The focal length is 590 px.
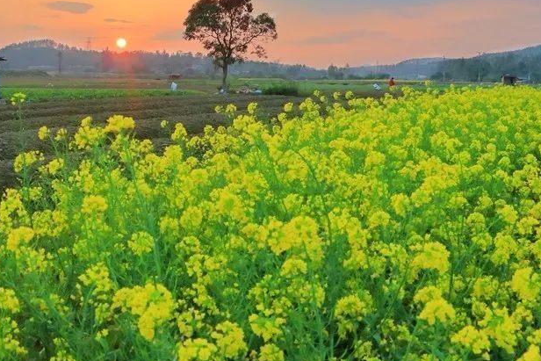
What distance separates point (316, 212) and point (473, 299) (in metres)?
1.62

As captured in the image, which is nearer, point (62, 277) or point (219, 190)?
point (62, 277)

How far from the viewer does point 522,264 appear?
4.28 m

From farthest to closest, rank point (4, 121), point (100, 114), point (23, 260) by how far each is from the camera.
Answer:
point (100, 114), point (4, 121), point (23, 260)

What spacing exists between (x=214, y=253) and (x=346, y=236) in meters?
0.98

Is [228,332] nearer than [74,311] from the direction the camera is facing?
Yes

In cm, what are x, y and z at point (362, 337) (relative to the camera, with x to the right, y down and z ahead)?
(54, 94, 368)

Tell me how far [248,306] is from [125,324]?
0.84 m

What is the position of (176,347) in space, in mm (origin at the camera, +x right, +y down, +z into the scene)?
(-409, 722, 2572)

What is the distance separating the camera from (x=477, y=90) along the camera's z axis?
74.2ft

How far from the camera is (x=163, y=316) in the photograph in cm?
248

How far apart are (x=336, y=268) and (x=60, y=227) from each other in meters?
2.47

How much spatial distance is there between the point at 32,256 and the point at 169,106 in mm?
26179

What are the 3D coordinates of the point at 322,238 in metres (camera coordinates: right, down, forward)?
(0.37, 0.42, 4.39)

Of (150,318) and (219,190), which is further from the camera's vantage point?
(219,190)

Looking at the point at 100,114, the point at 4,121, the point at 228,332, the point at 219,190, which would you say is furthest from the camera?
the point at 100,114

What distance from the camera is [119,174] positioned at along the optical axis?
639 centimetres

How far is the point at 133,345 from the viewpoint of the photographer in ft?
10.7

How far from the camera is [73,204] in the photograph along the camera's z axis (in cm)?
554

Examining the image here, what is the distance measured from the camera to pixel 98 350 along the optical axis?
3.38 metres

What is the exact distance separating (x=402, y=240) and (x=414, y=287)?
1.15 ft

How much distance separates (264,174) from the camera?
20.7 ft

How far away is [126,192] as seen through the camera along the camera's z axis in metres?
5.93
